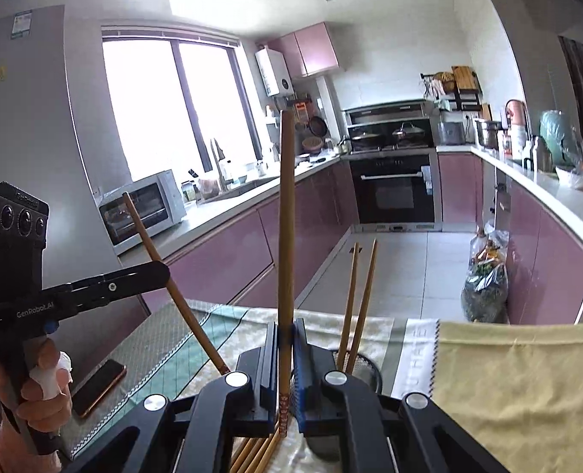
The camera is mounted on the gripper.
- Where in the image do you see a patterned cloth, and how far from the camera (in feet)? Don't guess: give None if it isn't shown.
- (180, 359), 1.3 feet
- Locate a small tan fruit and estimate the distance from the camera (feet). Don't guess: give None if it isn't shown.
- None
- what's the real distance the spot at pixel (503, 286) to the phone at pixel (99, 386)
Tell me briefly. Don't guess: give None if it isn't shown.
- Just about 5.1 feet.
